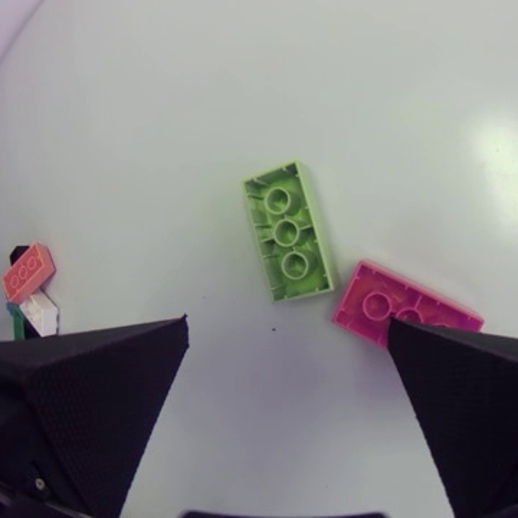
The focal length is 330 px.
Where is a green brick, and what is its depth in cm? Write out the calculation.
Location: (300, 272)
Edge pixels: (270, 172), (306, 295)
Span in the image = sqrt((306 - 270)**2 + (295 - 172)**2) = 128 px
True span ~ 6.3 cm
Distance from the camera = focal length * true span / span in the image = 330 * 6.3 / 128 = 16.2 cm
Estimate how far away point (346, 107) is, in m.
0.163
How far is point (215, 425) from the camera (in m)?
0.198
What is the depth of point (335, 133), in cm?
16.5
